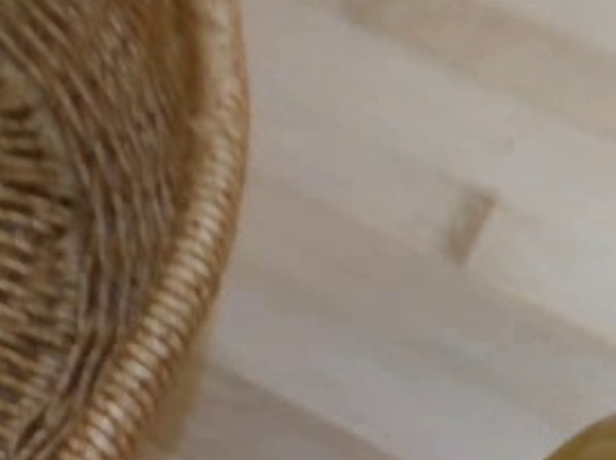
Along the viewing direction, how far away is the surface at (141, 212)?
(A) 650 millimeters (B) 313 millimeters
(B)

Need depth of the basket at pixel (30, 416) from the camera.
(A) 126 millimeters (B) 298 millimeters (C) 460 millimeters (D) 194 millimeters
(B)

i need the depth for the board at pixel (583, 305)
(A) 186 millimeters (B) 509 millimeters (C) 112 millimeters (D) 308 millimeters
(D)

How far is the surface at (305, 401) from me, looking through this camera?
(A) 304 millimeters (B) 210 millimeters
(A)

